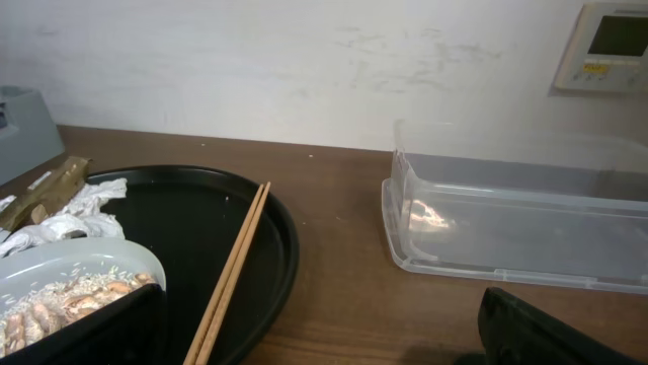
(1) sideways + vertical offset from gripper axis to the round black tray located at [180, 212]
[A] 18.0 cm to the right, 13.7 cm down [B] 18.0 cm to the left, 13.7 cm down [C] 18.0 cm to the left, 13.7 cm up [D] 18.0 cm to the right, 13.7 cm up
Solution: B
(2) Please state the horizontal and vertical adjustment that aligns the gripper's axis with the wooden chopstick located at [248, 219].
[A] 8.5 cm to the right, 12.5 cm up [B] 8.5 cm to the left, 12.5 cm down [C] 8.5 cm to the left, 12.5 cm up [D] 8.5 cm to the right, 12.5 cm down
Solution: B
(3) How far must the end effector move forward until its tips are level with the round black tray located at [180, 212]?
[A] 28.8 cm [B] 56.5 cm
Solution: A
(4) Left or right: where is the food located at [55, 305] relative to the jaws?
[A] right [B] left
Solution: B
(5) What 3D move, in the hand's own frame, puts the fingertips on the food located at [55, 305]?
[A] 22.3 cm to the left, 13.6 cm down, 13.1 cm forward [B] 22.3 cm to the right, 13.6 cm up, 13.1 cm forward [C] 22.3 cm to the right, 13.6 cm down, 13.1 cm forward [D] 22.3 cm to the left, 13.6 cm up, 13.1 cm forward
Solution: A
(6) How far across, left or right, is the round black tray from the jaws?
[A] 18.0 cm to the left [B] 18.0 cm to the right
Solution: A
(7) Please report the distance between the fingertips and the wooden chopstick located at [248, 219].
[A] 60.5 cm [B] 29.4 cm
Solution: B
